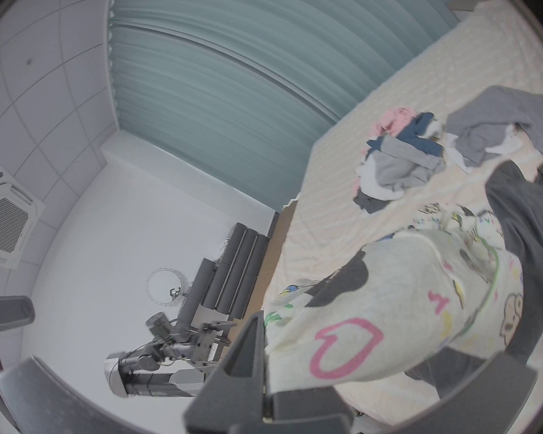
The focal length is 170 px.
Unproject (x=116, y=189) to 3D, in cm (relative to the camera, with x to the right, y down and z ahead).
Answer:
(-233.3, -45.2, 192.6)

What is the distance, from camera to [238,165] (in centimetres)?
207.5

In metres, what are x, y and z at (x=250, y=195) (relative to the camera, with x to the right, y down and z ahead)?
(-0.306, -0.324, 2.504)

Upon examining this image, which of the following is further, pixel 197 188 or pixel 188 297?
pixel 197 188

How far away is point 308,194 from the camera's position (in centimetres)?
104.0

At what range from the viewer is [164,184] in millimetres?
2016

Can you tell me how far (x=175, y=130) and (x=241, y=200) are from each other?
131.4 cm

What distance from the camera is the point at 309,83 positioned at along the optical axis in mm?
1098

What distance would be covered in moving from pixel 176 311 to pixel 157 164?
204.1 cm

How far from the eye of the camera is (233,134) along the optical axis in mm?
1711

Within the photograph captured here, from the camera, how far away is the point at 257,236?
7.912 feet

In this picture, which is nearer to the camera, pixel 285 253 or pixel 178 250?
pixel 285 253

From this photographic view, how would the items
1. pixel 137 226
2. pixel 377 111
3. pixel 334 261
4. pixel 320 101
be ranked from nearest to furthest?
pixel 334 261 → pixel 377 111 → pixel 320 101 → pixel 137 226

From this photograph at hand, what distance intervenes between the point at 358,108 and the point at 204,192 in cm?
200.6

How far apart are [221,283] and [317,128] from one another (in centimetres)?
201.2

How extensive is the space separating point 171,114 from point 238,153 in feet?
3.103

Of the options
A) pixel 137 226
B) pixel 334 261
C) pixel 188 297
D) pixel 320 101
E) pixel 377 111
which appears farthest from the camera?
pixel 137 226

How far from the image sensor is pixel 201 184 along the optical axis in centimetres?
223.6

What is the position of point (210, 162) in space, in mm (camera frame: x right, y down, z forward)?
(-809, -745, 2124)

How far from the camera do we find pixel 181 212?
2.307 metres

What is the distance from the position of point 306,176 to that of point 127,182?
2600 mm

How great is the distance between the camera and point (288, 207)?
2462mm
